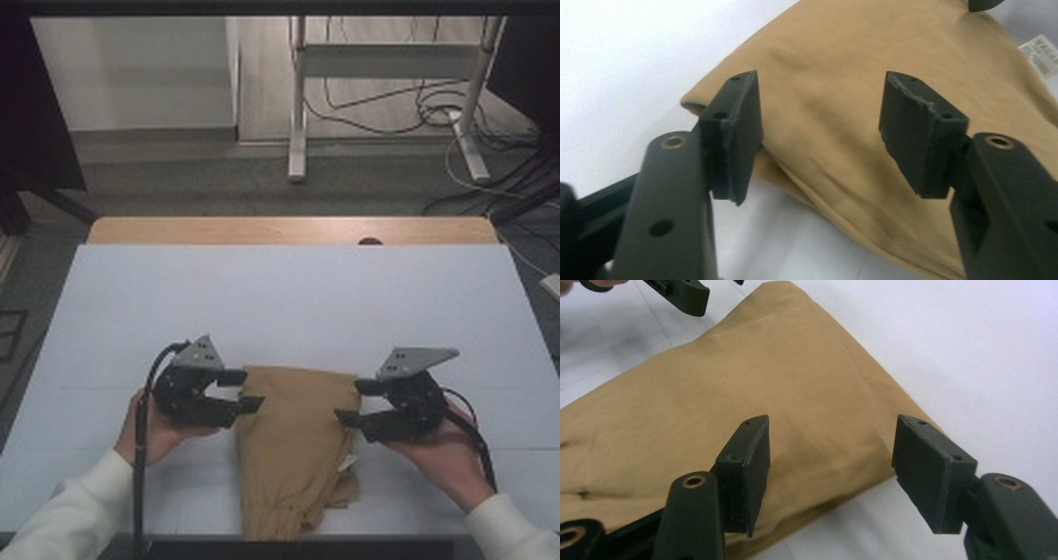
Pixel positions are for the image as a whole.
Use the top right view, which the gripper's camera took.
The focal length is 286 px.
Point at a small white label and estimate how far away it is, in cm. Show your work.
Pixel: (1045, 54)
Edges: (1031, 40), (1057, 71)
Span in pixels = √((1057 - 1031)² + (71 - 40)²) = 40 px
Real span ≈ 3.3 cm
Distance from the camera = focal length · real span / span in pixels = 286 · 3.3 / 40 = 23.6 cm
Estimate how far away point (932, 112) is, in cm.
8.6
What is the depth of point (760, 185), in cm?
15.3
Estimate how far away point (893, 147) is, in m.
0.111
